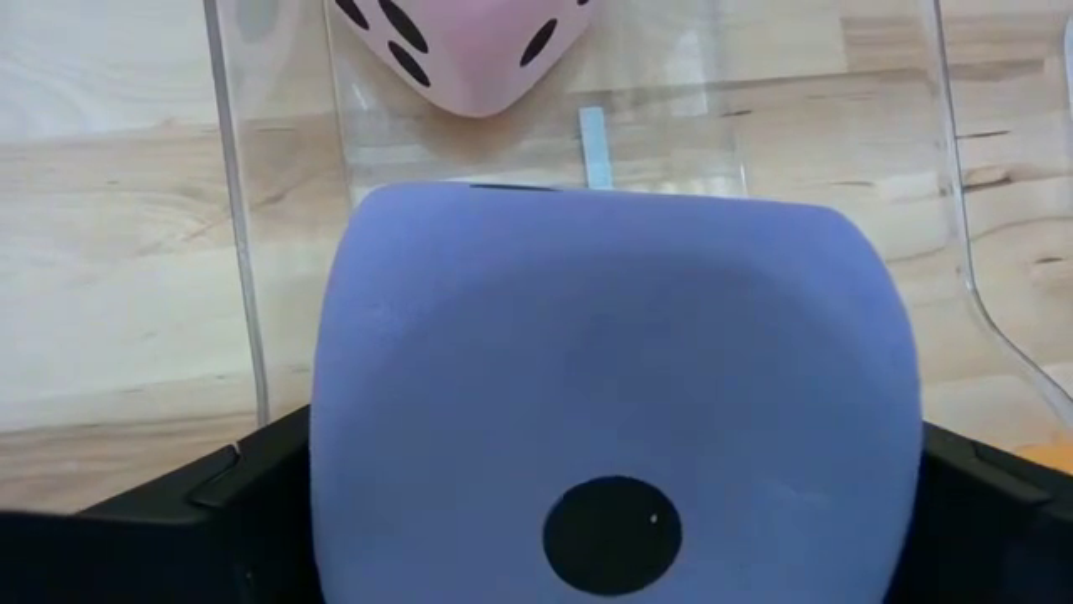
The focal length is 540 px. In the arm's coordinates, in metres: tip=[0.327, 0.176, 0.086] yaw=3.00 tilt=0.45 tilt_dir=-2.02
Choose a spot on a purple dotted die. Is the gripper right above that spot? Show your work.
Purple dotted die: at (612, 386)
Where the gripper would land: (590, 401)
Gap right in the picture ~ -0.009 m, after correcting for the viewing angle (in raw pixels, the point is right of the landing spot)
Gap up in the picture ~ 0.006 m
Picture right, in the arm's axes = (cos(yaw), sin(yaw)) = (cos(3.00), sin(3.00)) = (-0.990, 0.141)
Picture up, in the arm's axes = (-sin(yaw), cos(yaw)) = (-0.141, -0.990)
Move = gap right * picture right + gap up * picture up = -0.009 * (-0.990, 0.141) + 0.006 * (-0.141, -0.990) = (0.008, -0.007) m
Target = tip + move = (0.327, 0.176) + (0.008, -0.007) = (0.335, 0.169) m
Length of the move = sqrt(0.008**2 + (-0.007)**2) = 0.011 m
Lined up (within 0.02 m)? 0.011 < 0.02, so yes
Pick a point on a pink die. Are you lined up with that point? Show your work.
Pink die: at (470, 41)
Where the gripper would land: (590, 401)
Gap right in the picture ~ -0.024 m
Gap up in the picture ~ 0.086 m
Picture right, in the arm's axes = (cos(yaw), sin(yaw)) = (cos(3.00), sin(3.00)) = (-0.990, 0.141)
Picture up, in the arm's axes = (-sin(yaw), cos(yaw)) = (-0.141, -0.990)
Move = gap right * picture right + gap up * picture up = -0.024 * (-0.990, 0.141) + 0.086 * (-0.141, -0.990) = (0.012, -0.089) m
Target = tip + move = (0.327, 0.176) + (0.012, -0.089) = (0.339, 0.087) m
Length of the move = sqrt(0.012**2 + (-0.089)**2) = 0.090 m
Lined up (within 0.02 m)? 0.090 >= 0.02, so no
